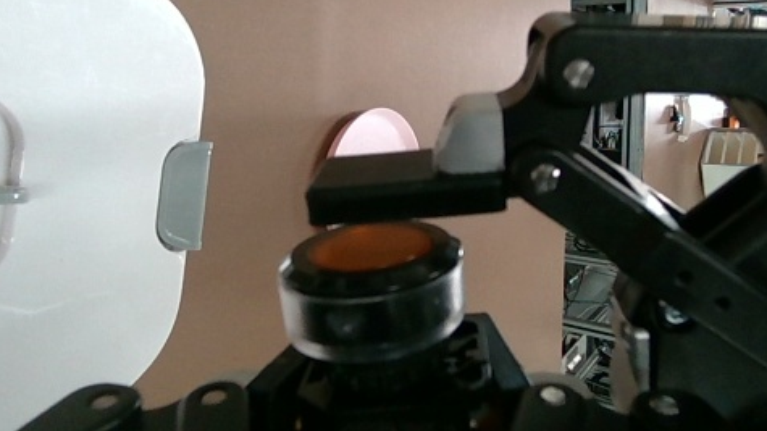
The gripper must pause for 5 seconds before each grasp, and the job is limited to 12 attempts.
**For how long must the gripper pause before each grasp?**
The gripper must pause for 5 seconds before each grasp.

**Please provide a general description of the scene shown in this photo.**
A black mechanical gripper occupies the foreground, with a round, clear-sided object that has a black rim and an orange-brown top near its jaws. Behind it is a plain tan surface with a rounded pink item, and a large white object with a grey clip stands on the left. Shelving and assorted equipment appear in the background on the right.

**Planning a pinch grasp on the object located at column 373, row 281: how wide is it, in inches? Format: JSON**
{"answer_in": 1.4}

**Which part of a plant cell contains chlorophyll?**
The chloroplast.

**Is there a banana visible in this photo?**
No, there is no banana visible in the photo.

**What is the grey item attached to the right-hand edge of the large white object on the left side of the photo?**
A grey clip or latch.

